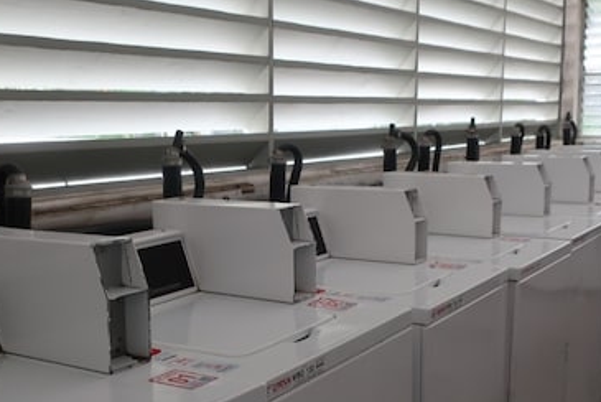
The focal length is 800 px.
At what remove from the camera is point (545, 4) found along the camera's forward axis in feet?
21.6

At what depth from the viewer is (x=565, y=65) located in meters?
7.08

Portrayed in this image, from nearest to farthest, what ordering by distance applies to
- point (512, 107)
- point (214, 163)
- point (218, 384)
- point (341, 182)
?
point (218, 384), point (214, 163), point (341, 182), point (512, 107)

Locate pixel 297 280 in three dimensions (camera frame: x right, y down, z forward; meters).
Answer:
(-0.01, 0.22, 2.17)

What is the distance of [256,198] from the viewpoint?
3.11m

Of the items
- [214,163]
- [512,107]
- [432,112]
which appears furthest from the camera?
[512,107]

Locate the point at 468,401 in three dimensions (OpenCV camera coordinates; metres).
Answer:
(0.48, 0.57, 2.31)

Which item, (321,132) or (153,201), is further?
(321,132)

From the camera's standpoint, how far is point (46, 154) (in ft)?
7.61

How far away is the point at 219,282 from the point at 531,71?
4.71 metres

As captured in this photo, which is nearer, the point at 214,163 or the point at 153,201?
the point at 153,201

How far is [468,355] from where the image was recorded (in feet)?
7.47

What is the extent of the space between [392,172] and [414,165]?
0.39 m

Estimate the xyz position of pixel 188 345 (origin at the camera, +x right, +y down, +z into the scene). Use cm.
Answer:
(-24, 31, 171)

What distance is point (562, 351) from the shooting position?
3.10 m

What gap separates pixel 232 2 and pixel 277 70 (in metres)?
0.35

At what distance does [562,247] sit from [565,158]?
1.53 meters

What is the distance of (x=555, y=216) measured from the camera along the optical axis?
3.78 metres

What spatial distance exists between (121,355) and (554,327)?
1.88 meters

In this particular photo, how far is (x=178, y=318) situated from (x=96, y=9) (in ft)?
3.57

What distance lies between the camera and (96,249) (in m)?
1.51

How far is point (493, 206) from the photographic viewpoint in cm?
317

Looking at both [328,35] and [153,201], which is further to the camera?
[328,35]
